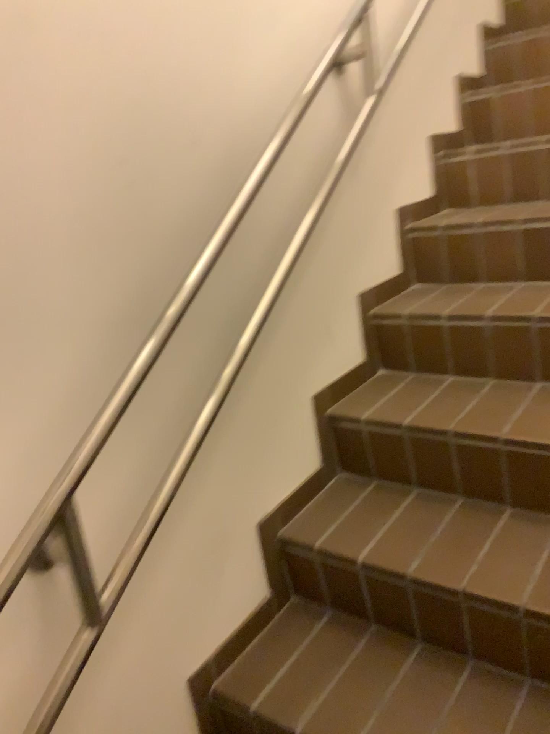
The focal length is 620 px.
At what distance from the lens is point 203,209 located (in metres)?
1.14

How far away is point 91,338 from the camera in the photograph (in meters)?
0.96

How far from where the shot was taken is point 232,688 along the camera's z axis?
1.22 m

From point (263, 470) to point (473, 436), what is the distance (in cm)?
45

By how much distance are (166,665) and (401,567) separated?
1.58 feet

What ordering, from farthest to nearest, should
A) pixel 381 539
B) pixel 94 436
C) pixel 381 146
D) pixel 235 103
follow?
pixel 381 146 > pixel 381 539 > pixel 235 103 > pixel 94 436

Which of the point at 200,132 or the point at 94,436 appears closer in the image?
the point at 94,436

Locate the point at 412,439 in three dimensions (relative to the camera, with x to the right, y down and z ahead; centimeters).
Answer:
(32, 18, 140)

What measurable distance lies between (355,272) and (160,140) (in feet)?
2.35

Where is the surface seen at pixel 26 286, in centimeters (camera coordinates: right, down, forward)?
(-35, -10, 87)

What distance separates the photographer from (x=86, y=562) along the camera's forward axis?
974 mm

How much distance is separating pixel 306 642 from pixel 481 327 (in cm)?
83

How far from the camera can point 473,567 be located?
1156 millimetres

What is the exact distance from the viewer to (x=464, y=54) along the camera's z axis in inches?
83.7

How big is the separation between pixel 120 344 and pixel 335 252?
27.7 inches

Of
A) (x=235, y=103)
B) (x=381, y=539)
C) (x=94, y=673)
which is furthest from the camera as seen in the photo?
(x=381, y=539)

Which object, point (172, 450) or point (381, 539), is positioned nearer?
point (172, 450)

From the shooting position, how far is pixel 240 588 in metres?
1.32

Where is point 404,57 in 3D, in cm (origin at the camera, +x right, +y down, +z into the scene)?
(37, -86, 177)

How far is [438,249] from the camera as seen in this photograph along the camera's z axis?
1818mm

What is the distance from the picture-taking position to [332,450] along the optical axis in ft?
5.10

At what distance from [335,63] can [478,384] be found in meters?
0.85

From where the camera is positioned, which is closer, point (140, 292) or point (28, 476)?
point (28, 476)
